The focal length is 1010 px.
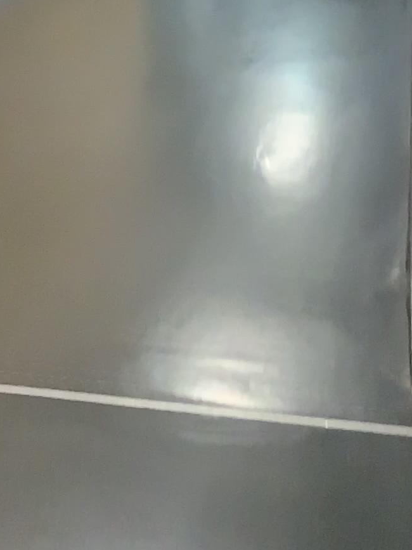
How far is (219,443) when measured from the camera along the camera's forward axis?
1.98 metres

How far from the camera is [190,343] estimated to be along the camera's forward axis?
226cm

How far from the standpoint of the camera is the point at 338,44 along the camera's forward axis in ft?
13.5

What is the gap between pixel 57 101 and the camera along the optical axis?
364 centimetres

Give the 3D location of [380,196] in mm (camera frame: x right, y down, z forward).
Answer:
(498, -225, 2883)

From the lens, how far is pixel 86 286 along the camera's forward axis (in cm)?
249

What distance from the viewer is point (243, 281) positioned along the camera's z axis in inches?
98.1

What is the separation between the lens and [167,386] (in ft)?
6.98

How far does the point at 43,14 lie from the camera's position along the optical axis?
4.66 meters

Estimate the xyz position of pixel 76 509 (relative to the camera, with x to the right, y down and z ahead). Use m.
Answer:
(-0.23, 0.43, 1.84)

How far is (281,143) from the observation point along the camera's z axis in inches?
127

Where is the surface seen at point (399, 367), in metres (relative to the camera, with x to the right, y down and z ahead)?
(0.41, 0.19, 2.16)
